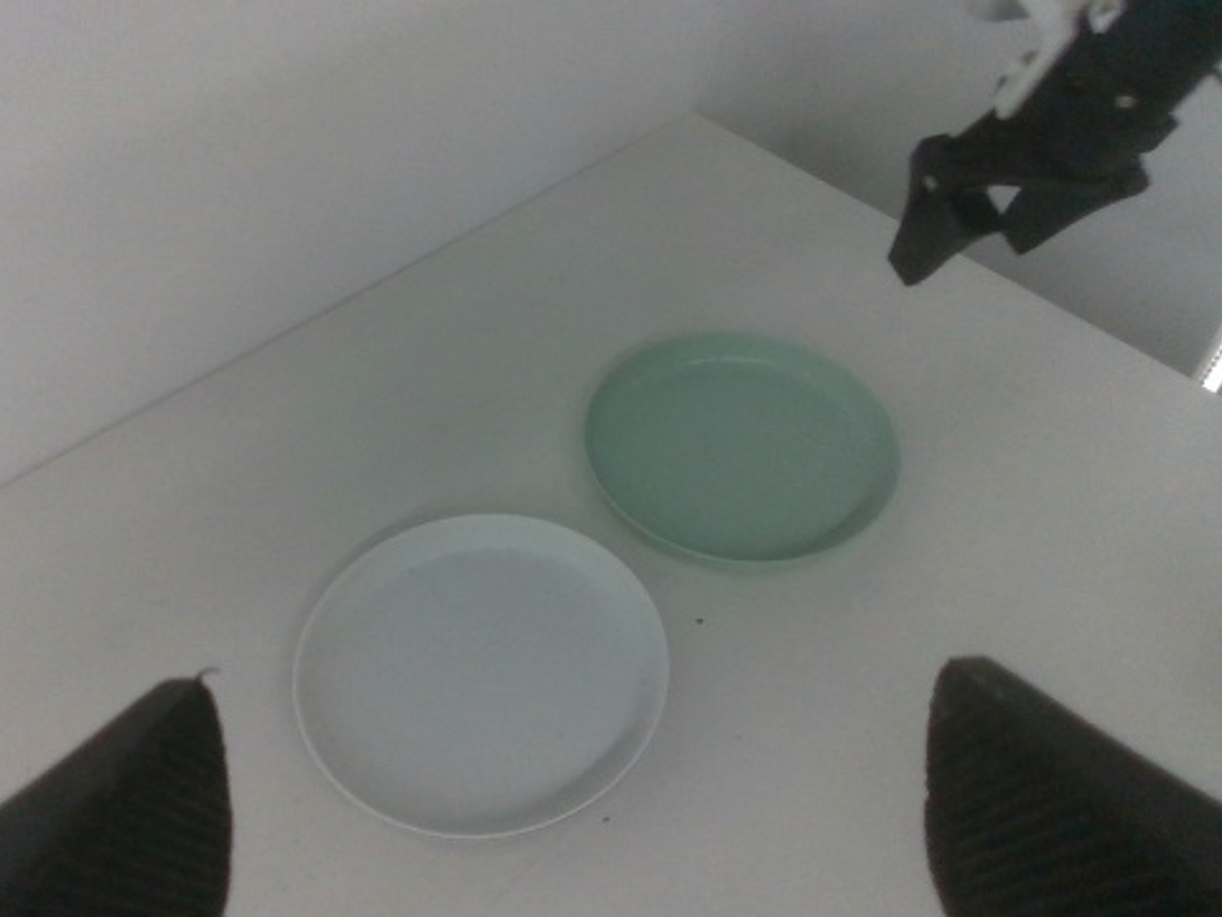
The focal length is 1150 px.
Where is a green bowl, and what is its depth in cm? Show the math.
Pixel: (744, 449)
Endpoints: (586, 448), (897, 448)
Apparent size = 897 − 586 = 311 px
True size ≈ 18.7 cm
Depth = focal length × true size / apparent size = 1150 × 18.7 / 311 = 69.1 cm
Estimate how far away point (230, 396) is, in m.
0.76
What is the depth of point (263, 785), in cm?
57.0
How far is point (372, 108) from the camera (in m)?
0.74
